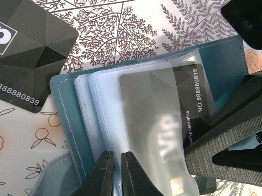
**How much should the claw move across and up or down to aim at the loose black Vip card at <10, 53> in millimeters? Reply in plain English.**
Slide 54 millimetres to the left and 54 millimetres up.

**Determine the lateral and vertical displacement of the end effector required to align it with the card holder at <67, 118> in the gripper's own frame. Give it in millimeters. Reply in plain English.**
The move is 27 millimetres to the left and 22 millimetres up.

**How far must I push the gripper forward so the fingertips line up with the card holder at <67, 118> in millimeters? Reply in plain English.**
8 millimetres in the pointing direction.

